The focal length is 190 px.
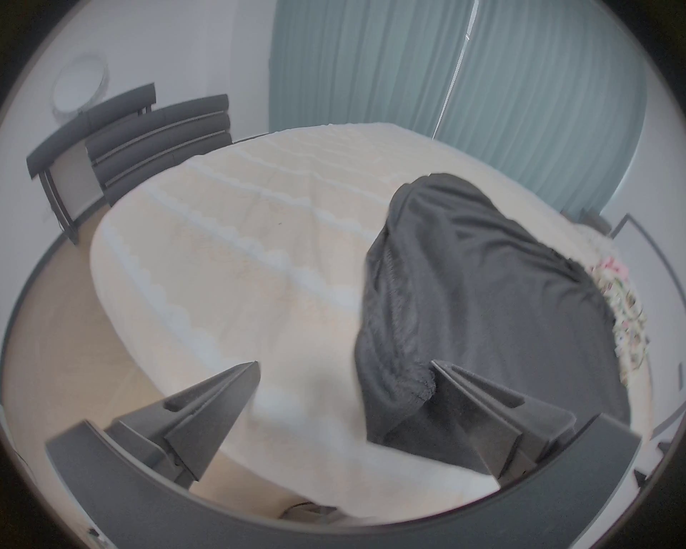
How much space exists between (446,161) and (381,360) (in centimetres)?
62.6

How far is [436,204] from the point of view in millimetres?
218

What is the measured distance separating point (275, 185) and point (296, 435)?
0.786 ft

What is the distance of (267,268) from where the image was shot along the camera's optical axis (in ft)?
0.424

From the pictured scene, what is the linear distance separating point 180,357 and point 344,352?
98 millimetres

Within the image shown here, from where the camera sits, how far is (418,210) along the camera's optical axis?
0.638 ft

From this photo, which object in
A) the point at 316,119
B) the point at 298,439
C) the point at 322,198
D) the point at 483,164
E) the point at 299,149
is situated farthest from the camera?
the point at 316,119

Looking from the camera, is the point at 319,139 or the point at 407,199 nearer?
the point at 407,199

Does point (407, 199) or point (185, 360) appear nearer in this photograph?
point (185, 360)

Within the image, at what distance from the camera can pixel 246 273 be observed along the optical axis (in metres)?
0.124

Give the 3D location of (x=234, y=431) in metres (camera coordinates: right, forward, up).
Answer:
(-0.054, 0.068, -0.079)

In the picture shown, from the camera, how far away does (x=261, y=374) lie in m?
0.087

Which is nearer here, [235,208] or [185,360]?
[185,360]

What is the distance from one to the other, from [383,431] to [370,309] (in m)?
0.072

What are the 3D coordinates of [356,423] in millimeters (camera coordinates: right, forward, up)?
(7, 78, -76)

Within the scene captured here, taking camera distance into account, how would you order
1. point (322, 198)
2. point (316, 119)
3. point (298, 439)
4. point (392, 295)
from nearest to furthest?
point (298, 439) < point (392, 295) < point (322, 198) < point (316, 119)

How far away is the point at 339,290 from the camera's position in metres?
0.128

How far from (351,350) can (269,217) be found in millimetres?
137

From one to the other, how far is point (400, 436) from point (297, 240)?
153 mm

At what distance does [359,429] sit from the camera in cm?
7.6

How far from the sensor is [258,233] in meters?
0.150

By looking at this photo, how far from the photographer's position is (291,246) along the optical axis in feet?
0.481

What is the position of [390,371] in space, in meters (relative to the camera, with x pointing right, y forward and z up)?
(0.027, 0.093, -0.054)
